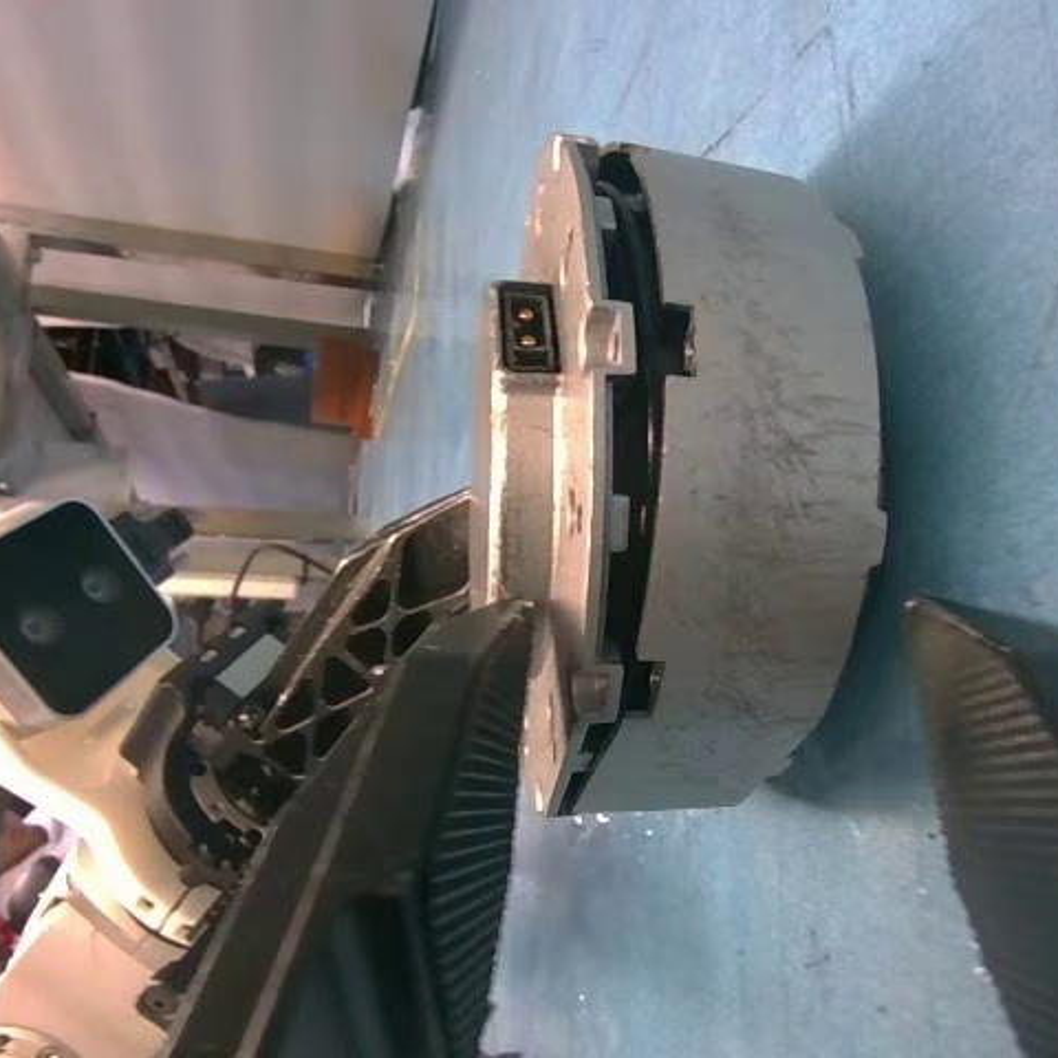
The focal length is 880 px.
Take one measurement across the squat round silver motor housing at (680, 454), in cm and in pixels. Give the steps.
Physical size ≈ 8.8 cm
Edges: (672, 808), (687, 158)
Size in the image = sqrt((687 - 672)^2 + (808 - 158)^2) = 650 px
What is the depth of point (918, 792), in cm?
10.5
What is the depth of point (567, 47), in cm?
28.5
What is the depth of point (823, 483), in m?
0.100
